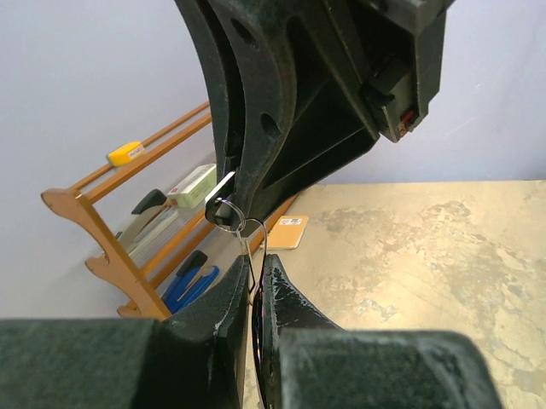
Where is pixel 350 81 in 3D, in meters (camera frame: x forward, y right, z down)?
(0.090, 0.020, -0.034)

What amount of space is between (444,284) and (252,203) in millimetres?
443

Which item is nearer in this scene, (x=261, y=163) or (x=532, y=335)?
(x=261, y=163)

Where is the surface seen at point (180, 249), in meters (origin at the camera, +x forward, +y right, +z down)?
(0.716, -0.209, 0.090)

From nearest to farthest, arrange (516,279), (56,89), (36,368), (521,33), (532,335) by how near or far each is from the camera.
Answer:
(36,368) < (532,335) < (516,279) < (521,33) < (56,89)

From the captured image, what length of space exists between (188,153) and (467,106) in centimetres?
59.8

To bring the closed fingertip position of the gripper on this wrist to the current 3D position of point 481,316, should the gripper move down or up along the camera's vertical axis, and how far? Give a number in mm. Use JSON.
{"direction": "down", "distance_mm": 116}

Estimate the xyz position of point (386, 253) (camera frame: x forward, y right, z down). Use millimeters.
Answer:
(573, 190, 80)

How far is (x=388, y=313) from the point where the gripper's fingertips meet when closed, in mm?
388

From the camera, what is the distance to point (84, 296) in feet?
1.979

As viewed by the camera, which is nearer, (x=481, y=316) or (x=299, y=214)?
(x=481, y=316)

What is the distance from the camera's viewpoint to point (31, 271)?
538 mm

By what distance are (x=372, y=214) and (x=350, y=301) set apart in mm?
226

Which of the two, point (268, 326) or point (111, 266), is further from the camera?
point (111, 266)

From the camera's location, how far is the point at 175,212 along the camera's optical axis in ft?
2.039

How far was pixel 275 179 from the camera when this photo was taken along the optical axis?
5.37 inches

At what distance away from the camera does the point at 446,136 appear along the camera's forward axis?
2.193 feet

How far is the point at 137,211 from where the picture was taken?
56.2 cm

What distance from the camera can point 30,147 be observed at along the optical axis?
21.09 inches

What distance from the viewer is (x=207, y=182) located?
25.59 inches

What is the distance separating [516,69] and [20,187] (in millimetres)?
838

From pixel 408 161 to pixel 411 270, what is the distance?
307mm

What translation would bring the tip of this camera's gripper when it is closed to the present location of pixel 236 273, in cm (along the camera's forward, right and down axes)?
(-3.3, -0.6, -0.2)

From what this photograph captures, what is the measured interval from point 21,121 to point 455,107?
0.760m

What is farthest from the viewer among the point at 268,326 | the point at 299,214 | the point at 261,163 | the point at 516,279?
the point at 299,214

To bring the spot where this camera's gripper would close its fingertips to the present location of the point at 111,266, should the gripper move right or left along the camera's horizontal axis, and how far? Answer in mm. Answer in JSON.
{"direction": "left", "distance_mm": 239}

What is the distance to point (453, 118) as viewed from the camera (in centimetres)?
64.3
